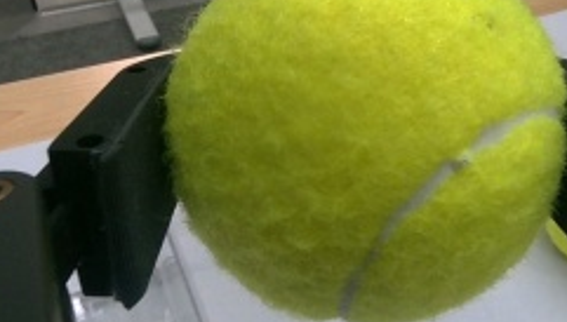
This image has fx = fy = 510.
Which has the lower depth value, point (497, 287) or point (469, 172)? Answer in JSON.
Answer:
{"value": "point (469, 172)"}
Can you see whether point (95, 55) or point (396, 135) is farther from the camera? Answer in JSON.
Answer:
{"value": "point (95, 55)"}
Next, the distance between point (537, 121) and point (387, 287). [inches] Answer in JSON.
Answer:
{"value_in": 1.1}
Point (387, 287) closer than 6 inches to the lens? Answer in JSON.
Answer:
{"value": true}
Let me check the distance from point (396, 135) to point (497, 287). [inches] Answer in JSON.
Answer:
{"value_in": 10.5}
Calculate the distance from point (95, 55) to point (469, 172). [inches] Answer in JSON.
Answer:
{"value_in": 64.1}
